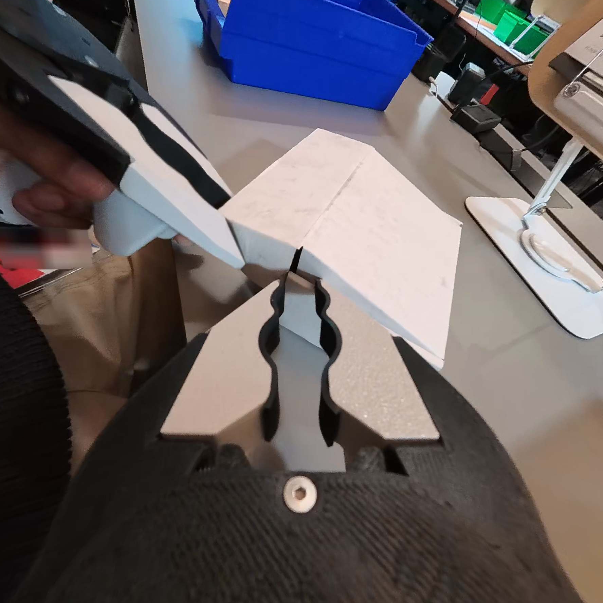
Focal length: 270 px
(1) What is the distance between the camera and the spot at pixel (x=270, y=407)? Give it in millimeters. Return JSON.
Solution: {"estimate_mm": 71}
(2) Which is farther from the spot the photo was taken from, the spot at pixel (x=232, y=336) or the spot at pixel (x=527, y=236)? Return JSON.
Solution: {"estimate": "spot at pixel (x=527, y=236)"}
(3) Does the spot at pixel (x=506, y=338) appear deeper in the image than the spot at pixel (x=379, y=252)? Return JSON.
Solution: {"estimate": true}
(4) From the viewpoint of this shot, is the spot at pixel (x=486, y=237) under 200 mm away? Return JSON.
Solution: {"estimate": false}
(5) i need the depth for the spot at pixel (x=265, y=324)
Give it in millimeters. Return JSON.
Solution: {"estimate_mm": 99}
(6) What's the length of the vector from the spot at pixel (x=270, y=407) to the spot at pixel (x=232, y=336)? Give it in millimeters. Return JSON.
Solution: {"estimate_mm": 31}
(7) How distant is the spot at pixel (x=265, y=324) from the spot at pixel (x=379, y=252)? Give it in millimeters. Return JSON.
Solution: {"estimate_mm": 100}
